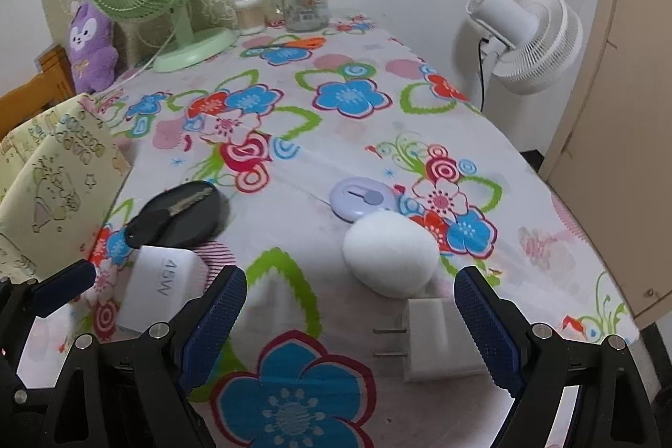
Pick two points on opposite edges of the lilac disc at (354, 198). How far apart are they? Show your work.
Actual size ≈ 4.2 cm
Edge pixels: (330, 205), (391, 188)
Apparent size = √((391 - 330)² + (205 - 188)²) = 63 px
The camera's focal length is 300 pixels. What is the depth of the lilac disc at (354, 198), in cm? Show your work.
Distance = focal length × actual size / apparent size = 300 × 4.2 / 63 = 20.0 cm
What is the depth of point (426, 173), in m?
0.218
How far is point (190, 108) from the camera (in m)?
0.304
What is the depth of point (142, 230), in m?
0.160
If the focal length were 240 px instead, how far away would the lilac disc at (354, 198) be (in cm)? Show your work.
Distance = focal length × actual size / apparent size = 240 × 4.2 / 63 = 16.0 cm
